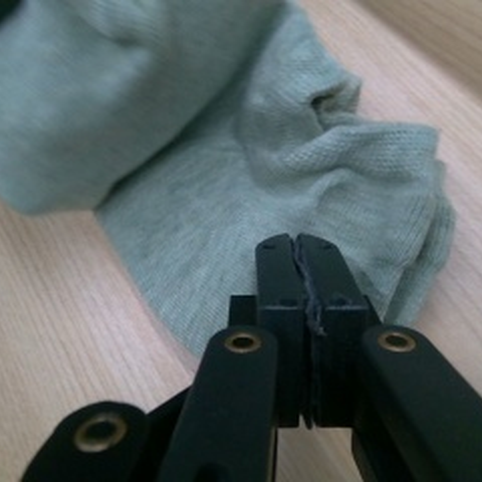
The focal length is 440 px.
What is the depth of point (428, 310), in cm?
10.5
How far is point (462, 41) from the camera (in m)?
0.135
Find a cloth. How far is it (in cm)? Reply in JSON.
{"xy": [157, 113], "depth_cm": 11.3}
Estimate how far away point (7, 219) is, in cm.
14.3
